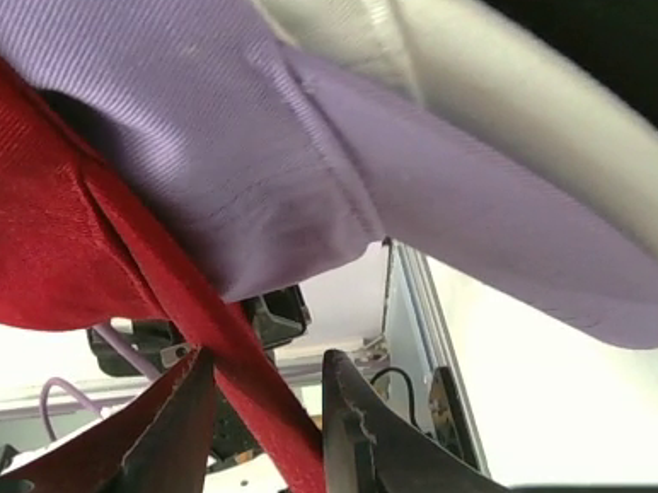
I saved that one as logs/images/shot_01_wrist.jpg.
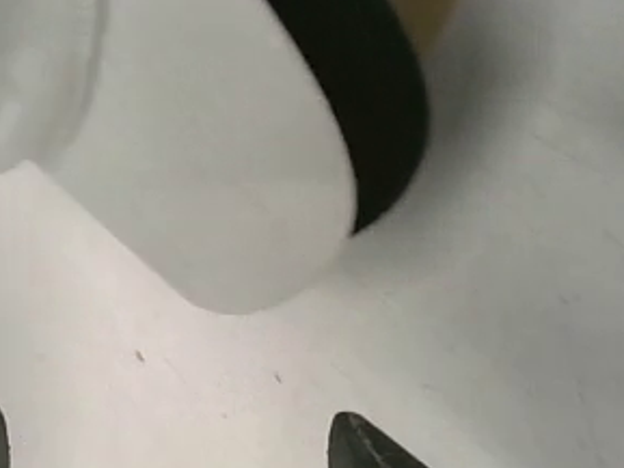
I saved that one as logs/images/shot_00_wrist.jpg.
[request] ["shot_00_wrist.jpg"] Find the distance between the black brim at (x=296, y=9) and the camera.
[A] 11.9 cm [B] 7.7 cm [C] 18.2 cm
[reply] [C] 18.2 cm
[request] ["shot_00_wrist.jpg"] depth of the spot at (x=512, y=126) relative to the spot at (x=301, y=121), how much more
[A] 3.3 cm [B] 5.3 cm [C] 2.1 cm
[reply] [B] 5.3 cm
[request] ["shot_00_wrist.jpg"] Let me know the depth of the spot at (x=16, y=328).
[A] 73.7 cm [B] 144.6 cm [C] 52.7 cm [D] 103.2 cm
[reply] [C] 52.7 cm
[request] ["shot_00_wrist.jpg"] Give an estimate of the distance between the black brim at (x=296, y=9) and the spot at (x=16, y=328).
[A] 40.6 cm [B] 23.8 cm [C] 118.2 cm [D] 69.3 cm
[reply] [A] 40.6 cm
